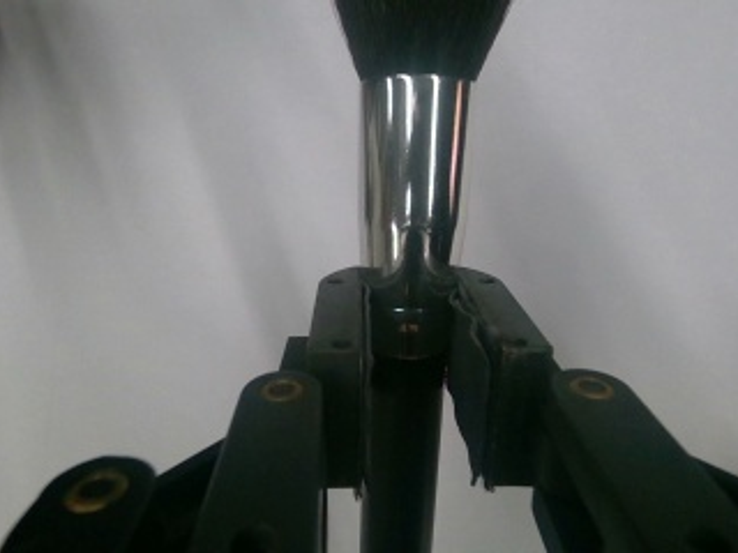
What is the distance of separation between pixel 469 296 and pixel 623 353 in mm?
135

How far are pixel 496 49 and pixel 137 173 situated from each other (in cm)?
16.5

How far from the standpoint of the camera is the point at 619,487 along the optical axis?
5.2cm

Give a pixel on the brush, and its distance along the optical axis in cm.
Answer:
[411,173], 7.4 cm

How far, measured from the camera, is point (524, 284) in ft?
0.65

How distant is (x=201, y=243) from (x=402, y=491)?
0.15m

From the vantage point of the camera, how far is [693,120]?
0.21 m

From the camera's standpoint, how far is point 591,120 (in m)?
0.21

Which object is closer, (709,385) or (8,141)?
(709,385)

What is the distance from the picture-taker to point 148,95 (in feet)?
0.72

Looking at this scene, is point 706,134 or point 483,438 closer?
point 483,438

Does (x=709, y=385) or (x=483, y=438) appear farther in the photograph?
(x=709, y=385)

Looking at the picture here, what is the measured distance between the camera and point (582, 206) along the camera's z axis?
0.664 feet

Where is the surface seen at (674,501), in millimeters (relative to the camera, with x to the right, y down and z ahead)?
(31, 23, 50)

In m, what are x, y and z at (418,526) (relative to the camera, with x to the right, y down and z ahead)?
(0.009, 0.046, 0.092)

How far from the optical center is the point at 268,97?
0.714ft

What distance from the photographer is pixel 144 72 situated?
22.3 centimetres

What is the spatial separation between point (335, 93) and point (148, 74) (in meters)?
0.09
